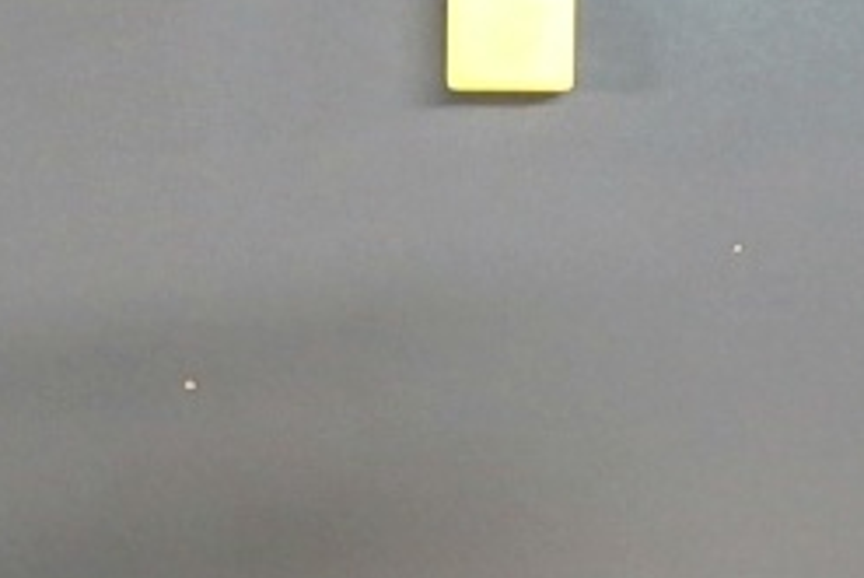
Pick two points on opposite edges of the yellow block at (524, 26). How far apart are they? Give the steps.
Physical span ~ 4.9 cm
Opposite edges: (449, 26), (575, 26)
Span in pixels = 575 - 449 = 126 px
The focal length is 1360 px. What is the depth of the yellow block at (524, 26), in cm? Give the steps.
Distance = focal length * physical span / span in pixels = 1360 * 4.9 / 126 = 52.9 cm
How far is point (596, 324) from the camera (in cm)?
59.2
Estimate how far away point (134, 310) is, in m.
0.60
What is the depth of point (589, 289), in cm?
58.9
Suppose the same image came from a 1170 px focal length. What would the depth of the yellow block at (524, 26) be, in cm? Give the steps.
Distance = focal length * physical span / span in pixels = 1170 * 4.9 / 126 = 45.5 cm
